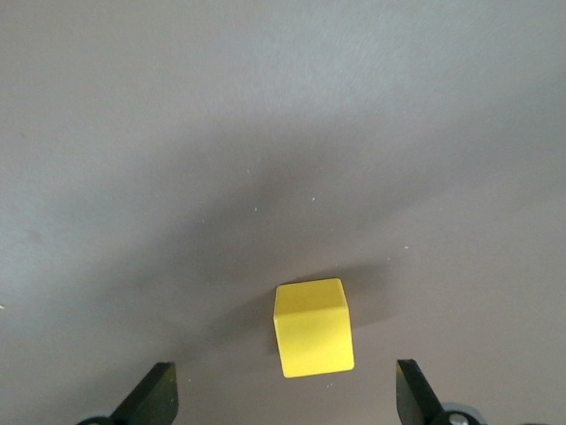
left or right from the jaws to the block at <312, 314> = right
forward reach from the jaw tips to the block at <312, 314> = 88 millimeters
